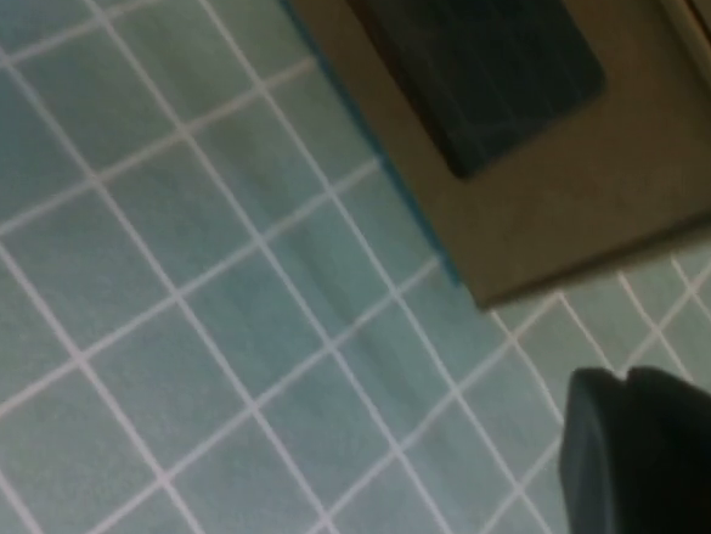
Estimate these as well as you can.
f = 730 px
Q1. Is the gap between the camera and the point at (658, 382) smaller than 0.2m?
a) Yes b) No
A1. a) Yes

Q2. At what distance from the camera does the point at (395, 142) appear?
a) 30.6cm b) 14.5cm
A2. a) 30.6cm

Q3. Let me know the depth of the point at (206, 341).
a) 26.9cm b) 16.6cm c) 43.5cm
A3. a) 26.9cm

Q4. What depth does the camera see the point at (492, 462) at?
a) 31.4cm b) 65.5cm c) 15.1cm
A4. a) 31.4cm

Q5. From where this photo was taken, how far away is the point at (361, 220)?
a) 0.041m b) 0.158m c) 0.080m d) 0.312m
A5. d) 0.312m

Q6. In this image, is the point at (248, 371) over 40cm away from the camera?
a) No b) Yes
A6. a) No

